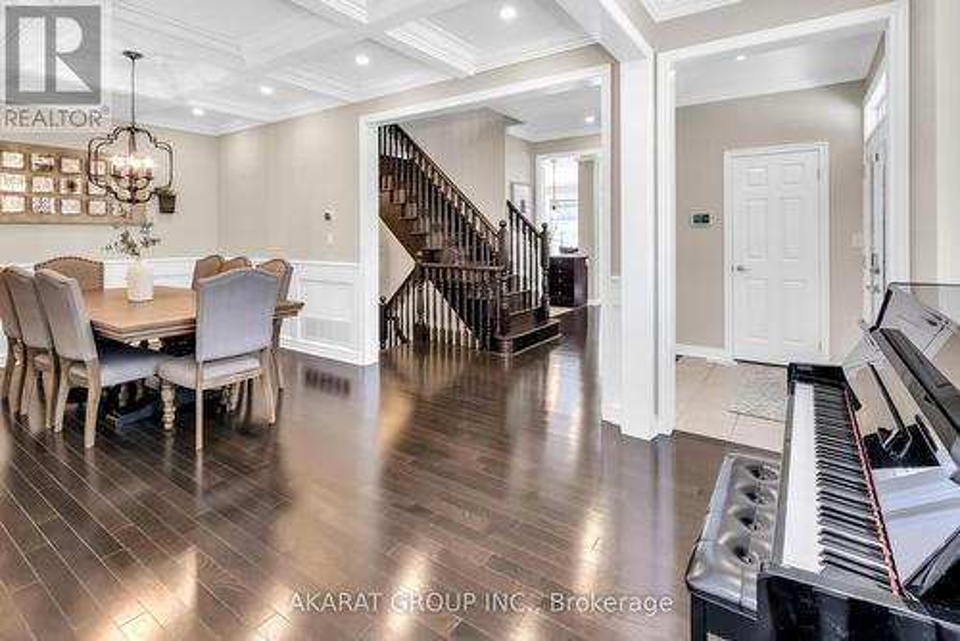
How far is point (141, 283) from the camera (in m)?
4.19
